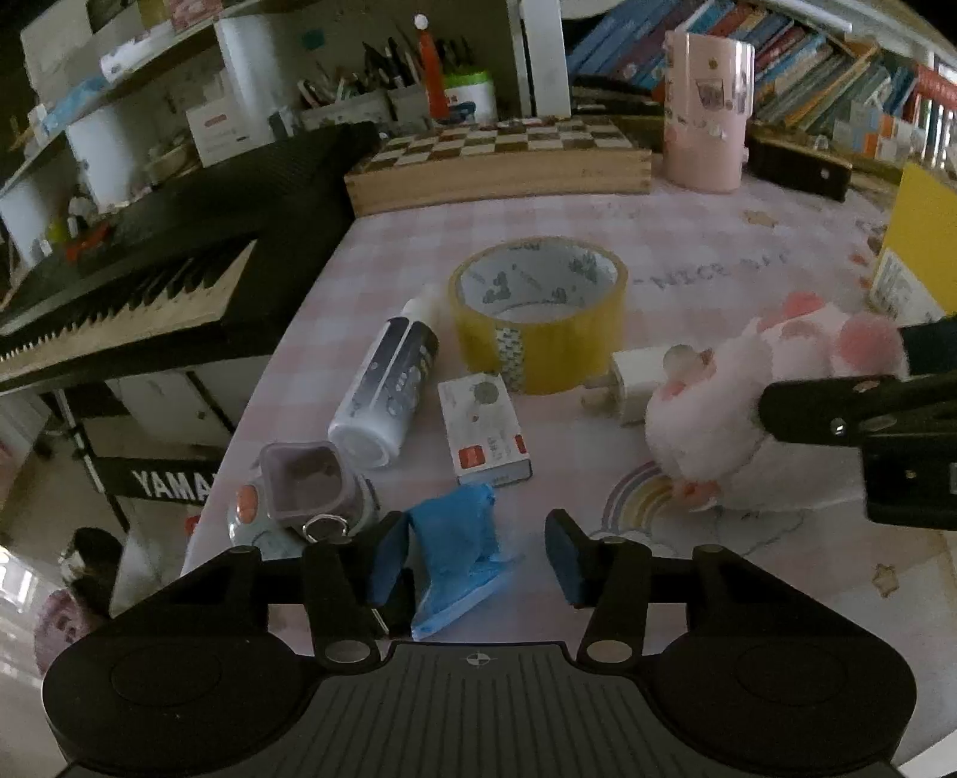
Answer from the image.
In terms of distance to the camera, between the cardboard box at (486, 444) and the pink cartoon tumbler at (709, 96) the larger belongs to the pink cartoon tumbler.
